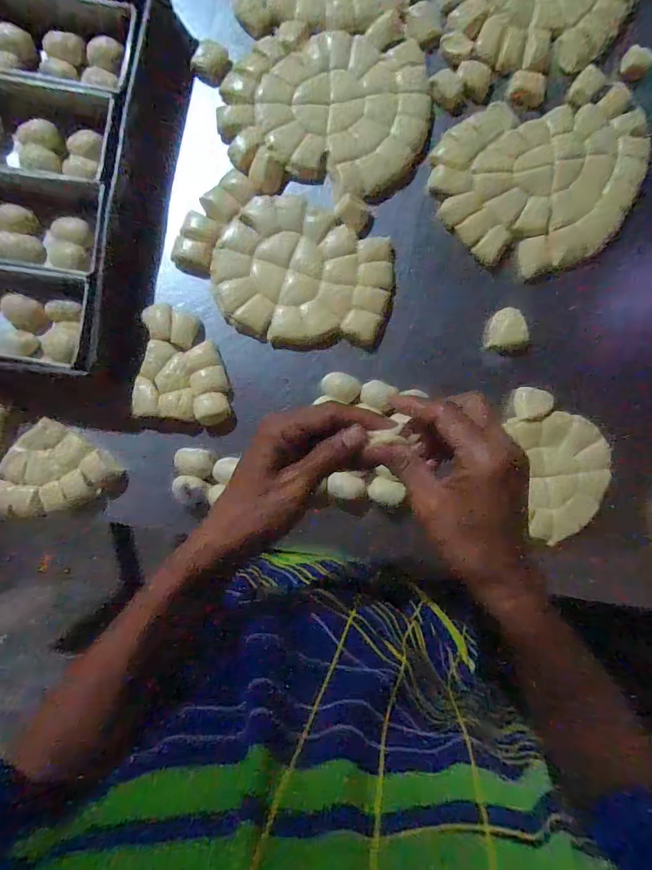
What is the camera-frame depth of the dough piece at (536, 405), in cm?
51.3
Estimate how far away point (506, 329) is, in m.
0.51
